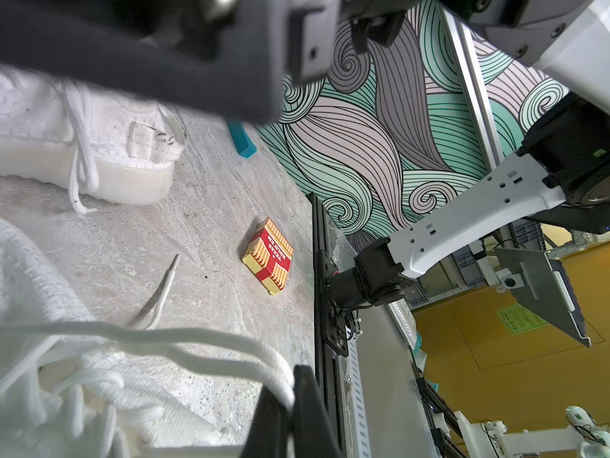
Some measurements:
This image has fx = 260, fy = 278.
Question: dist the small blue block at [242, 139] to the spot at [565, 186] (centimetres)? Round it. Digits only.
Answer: 43

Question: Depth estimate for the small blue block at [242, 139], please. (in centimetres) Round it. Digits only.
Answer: 45

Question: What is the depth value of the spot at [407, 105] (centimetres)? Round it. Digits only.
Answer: 62

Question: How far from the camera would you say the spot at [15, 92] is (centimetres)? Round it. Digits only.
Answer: 12

